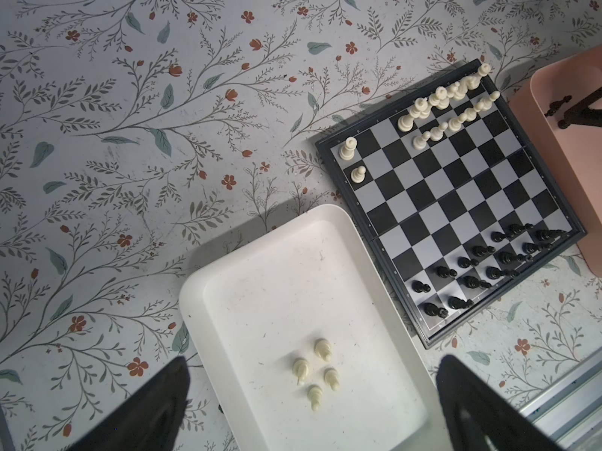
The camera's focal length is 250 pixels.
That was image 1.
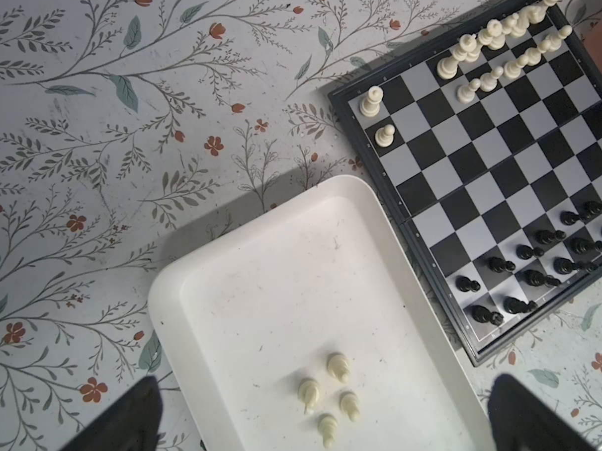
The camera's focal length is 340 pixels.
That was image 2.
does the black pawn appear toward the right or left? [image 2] right
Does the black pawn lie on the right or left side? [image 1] right
